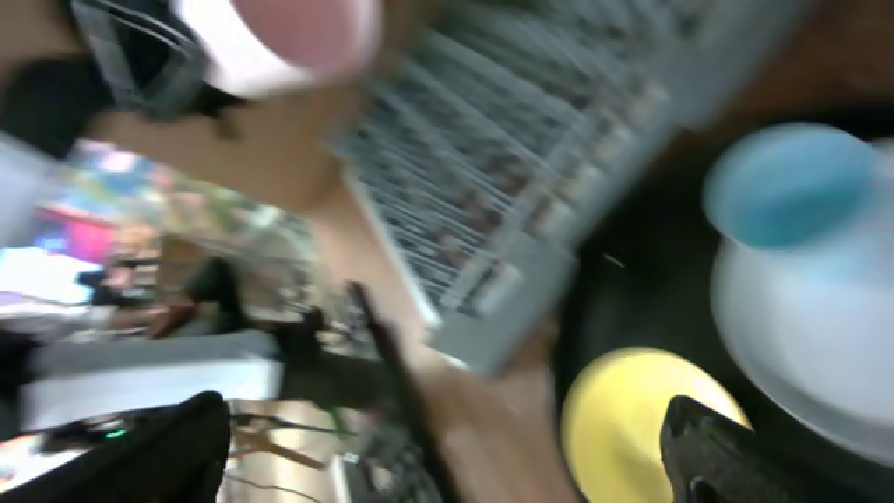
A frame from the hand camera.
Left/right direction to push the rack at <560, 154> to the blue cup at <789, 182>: right.
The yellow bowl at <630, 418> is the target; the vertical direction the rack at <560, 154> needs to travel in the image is down.
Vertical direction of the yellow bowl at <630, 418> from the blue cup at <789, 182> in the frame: down
